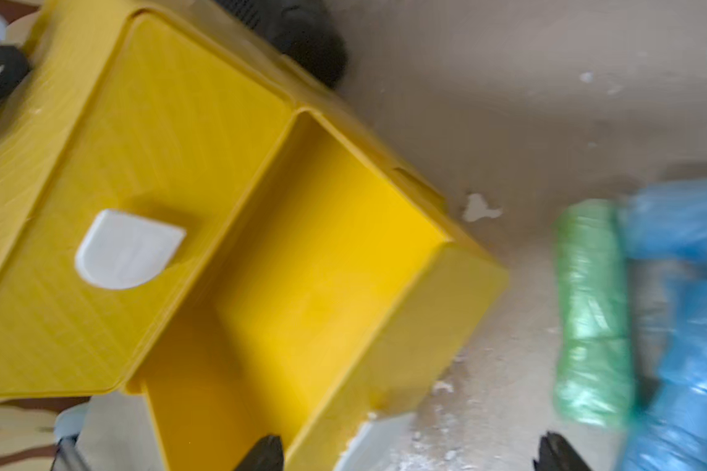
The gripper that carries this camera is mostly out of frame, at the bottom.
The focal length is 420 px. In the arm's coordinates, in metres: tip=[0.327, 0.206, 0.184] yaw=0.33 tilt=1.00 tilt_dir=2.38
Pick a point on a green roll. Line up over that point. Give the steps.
Green roll: pixel (597, 375)
Going straight down, the gripper lands at: (595, 426)
Error right in the picture ~ 0.013 m
Error up in the picture ~ 0.022 m
Picture right, in the arm's axes = (cos(yaw), sin(yaw)) = (cos(0.33), sin(0.33)) = (0.946, 0.324)
Picture up, in the arm's axes = (-sin(yaw), cos(yaw)) = (-0.324, 0.946)
Move = error right * picture right + error up * picture up = 0.013 * (0.946, 0.324) + 0.022 * (-0.324, 0.946) = (0.005, 0.025) m
New position = tip + move = (0.327, 0.206) + (0.005, 0.025) = (0.332, 0.231) m
Length of the move = sqrt(0.005**2 + 0.025**2) = 0.025 m
Lined up already (within 0.02 m)? 0.025 >= 0.02, so no
